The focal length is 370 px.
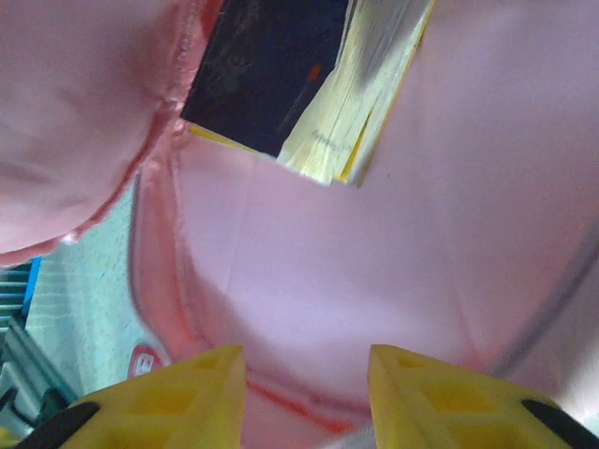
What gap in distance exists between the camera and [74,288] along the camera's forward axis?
17.46 inches

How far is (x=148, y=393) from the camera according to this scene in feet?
0.230

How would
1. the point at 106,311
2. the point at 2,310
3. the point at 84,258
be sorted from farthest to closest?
the point at 2,310, the point at 84,258, the point at 106,311

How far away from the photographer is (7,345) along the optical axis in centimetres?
56.6

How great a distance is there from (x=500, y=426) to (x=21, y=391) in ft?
2.093

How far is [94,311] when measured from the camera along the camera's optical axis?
1.312 ft

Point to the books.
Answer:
(272, 65)

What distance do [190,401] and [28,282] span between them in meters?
0.671

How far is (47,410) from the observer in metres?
0.425

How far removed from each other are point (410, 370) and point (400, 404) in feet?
0.036

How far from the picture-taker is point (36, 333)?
1.655 feet

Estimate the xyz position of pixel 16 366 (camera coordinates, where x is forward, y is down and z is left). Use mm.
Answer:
(532, 203, 417)

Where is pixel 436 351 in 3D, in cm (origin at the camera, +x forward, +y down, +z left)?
(15.6, 5.3, -5.8)

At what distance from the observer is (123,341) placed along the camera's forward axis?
1.157 feet

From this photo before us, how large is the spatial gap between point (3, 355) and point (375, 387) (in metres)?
0.715

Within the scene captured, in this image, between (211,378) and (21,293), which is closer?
(211,378)

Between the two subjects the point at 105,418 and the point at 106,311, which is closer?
the point at 105,418

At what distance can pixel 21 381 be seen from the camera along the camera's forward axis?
509mm
